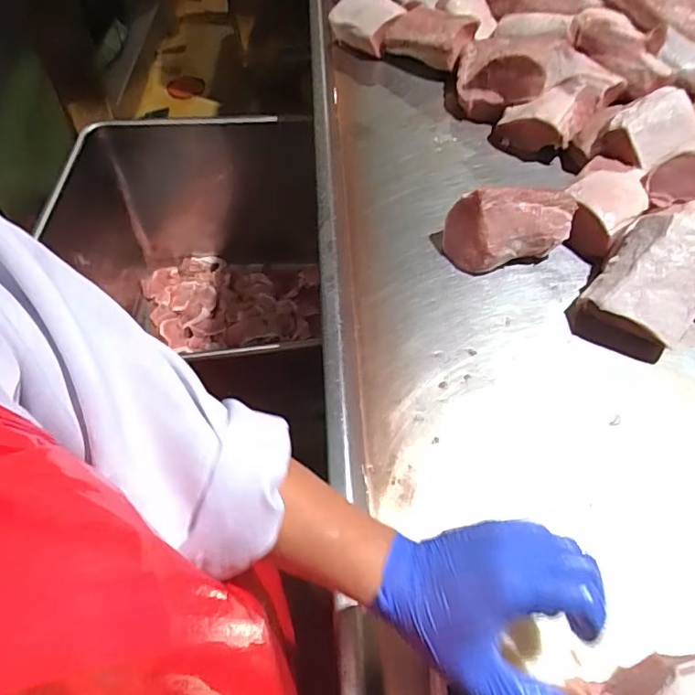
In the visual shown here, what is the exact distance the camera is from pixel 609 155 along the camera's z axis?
0.86 m

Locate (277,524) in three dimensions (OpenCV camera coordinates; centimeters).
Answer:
(-4.3, 10.9, 32.8)

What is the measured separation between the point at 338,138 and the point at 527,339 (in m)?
0.53

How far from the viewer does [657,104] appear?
2.727ft

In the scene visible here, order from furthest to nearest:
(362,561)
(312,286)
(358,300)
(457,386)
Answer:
(312,286), (358,300), (457,386), (362,561)

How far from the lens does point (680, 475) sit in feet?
2.00

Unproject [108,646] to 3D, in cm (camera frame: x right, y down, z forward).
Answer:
(-9.3, 11.7, 20.8)

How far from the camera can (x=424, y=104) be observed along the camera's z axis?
1009 mm

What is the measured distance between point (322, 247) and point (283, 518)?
521mm

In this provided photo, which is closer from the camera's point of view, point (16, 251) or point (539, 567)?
point (16, 251)

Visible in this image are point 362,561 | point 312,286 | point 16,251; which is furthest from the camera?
point 312,286

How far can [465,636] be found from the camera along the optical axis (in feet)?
1.01

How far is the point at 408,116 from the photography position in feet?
3.32

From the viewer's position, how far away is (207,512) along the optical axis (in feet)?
1.08

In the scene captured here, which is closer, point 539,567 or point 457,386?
point 539,567

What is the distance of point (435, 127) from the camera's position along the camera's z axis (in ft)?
3.27

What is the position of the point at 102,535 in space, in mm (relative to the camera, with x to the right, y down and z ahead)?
(-101, 77, 219)

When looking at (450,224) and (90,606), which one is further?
(450,224)

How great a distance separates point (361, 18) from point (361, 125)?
27.9 centimetres

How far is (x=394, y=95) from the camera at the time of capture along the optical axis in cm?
104.7

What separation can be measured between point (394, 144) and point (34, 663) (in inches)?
37.09

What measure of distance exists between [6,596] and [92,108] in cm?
227.1

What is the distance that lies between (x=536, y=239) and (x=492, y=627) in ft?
1.92
